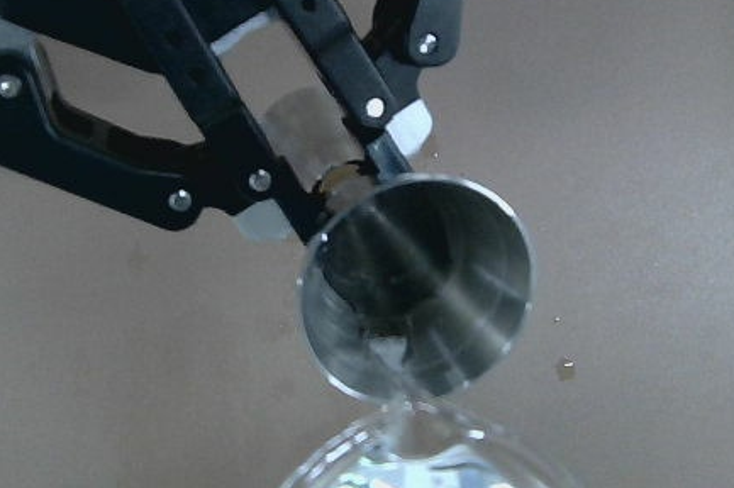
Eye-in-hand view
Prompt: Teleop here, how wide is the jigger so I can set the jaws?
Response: Just about 4.6 centimetres.

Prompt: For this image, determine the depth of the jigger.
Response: It's about 17.8 centimetres away.

